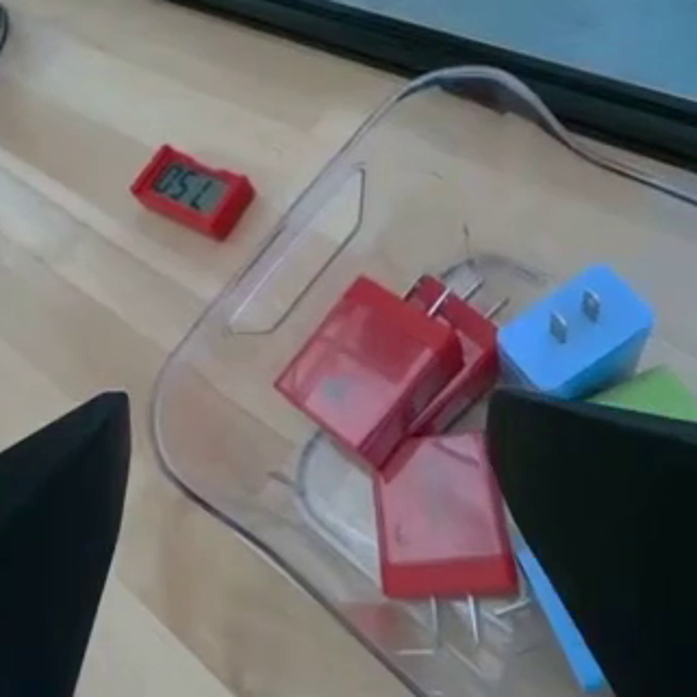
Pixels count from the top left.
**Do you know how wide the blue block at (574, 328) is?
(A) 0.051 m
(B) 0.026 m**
A

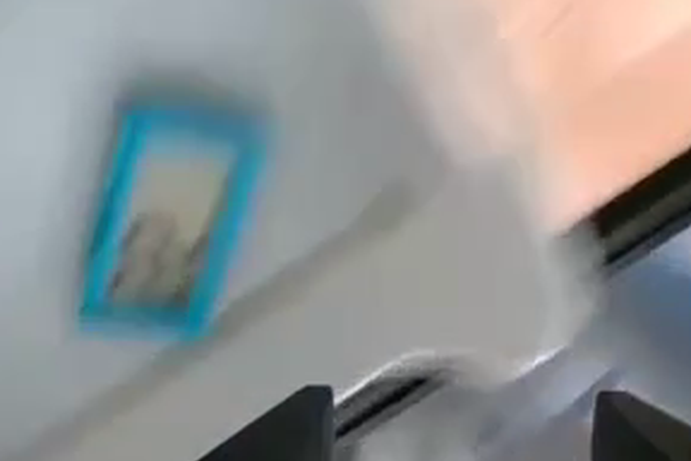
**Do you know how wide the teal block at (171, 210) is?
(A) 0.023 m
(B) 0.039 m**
B

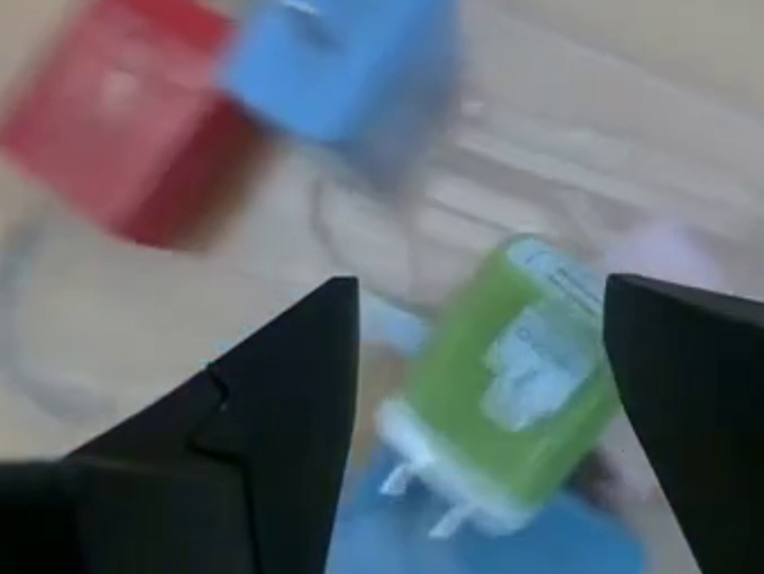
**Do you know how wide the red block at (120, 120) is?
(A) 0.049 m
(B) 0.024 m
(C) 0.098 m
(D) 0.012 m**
A

